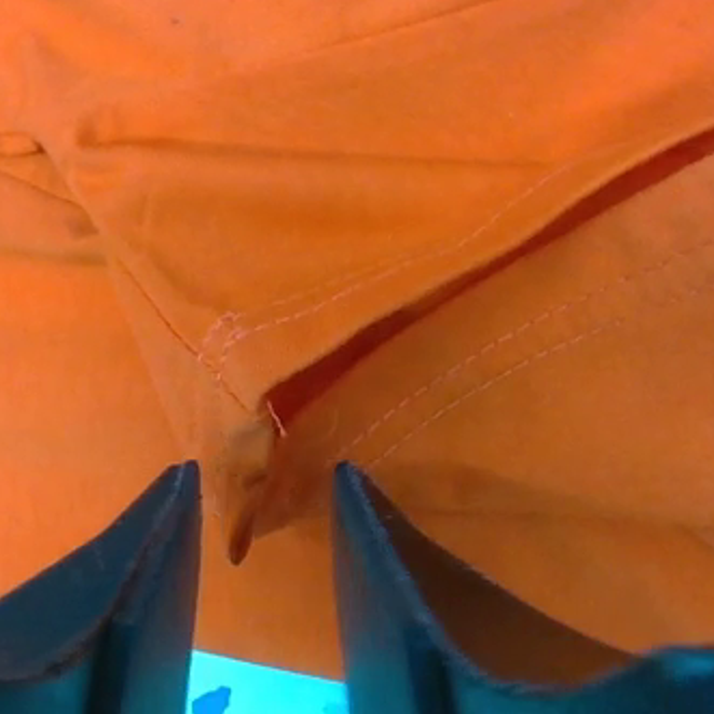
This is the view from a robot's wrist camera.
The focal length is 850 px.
gap between jaw tips and the orange t-shirt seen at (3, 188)? Answer: Around 3.6 inches
